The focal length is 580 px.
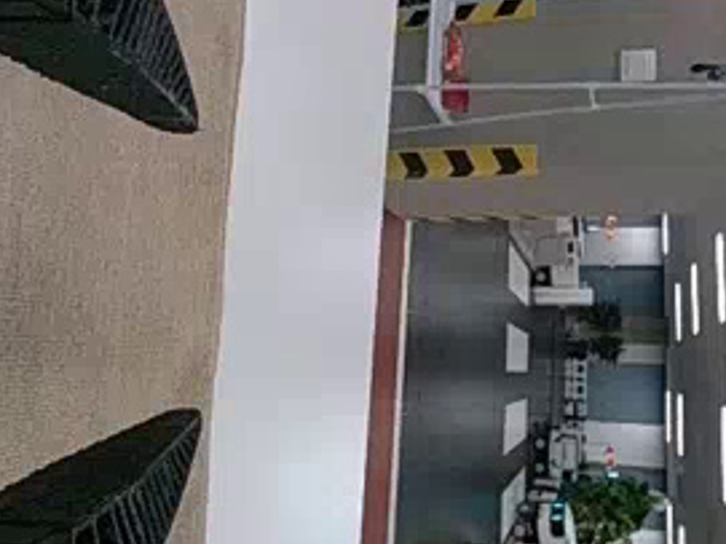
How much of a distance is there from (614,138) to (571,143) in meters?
0.152

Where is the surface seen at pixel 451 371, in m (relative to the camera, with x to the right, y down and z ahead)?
(0.660, 0.731, 4.261)

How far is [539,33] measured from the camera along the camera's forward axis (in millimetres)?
2197

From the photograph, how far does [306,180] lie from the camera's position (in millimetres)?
483

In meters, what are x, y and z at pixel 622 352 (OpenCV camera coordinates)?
(6.134, 1.901, 13.144)

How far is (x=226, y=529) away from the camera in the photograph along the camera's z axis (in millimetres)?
386

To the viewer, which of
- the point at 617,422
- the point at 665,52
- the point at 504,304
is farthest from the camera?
the point at 617,422

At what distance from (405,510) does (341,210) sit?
3.188 metres

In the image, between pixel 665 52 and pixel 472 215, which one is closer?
pixel 665 52

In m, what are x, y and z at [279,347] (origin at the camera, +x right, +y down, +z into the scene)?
(-0.061, 0.057, 0.450)

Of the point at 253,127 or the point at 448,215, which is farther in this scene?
the point at 448,215

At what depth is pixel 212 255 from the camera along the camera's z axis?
0.344 m

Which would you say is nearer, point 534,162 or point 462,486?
point 534,162

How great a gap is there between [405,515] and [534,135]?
232.8cm

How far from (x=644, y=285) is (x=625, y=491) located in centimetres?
616.4

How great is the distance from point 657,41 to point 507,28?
571 millimetres

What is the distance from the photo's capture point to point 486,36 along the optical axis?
2285 millimetres

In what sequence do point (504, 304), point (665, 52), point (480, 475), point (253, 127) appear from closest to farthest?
1. point (253, 127)
2. point (665, 52)
3. point (480, 475)
4. point (504, 304)

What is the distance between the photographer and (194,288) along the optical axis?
1.079ft

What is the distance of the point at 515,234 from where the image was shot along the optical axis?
22.993ft

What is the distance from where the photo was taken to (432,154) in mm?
2284

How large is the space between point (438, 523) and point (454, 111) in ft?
9.681

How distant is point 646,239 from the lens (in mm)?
12575
